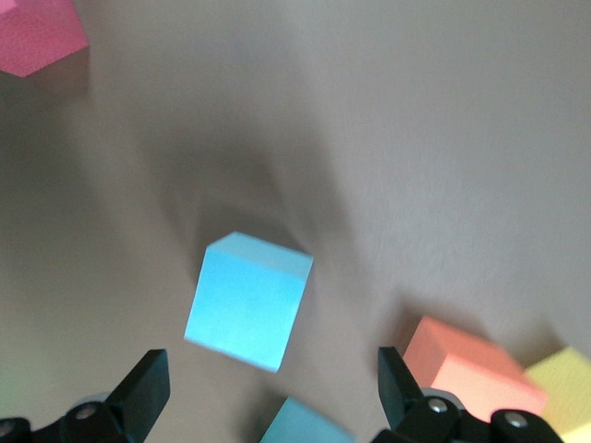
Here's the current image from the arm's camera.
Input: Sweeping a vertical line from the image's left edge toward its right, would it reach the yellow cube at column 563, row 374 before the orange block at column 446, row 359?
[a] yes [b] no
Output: b
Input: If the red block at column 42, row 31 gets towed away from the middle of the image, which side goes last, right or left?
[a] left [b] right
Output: b
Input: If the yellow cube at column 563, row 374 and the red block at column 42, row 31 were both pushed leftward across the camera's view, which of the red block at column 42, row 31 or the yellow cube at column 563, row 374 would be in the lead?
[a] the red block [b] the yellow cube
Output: a
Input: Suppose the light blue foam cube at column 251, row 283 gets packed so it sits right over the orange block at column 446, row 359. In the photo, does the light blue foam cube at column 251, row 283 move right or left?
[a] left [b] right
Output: b
